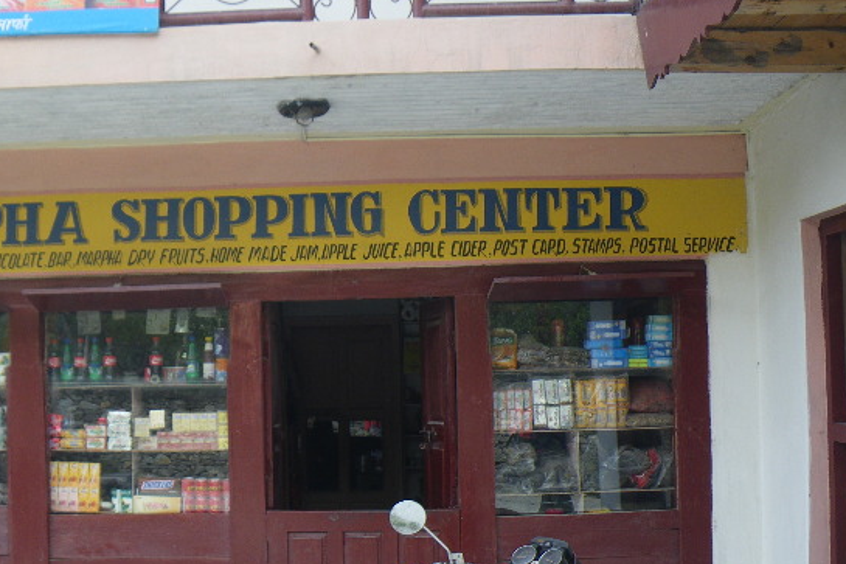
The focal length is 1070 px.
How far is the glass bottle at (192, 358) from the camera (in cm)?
547.6
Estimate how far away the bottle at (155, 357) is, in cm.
548.6
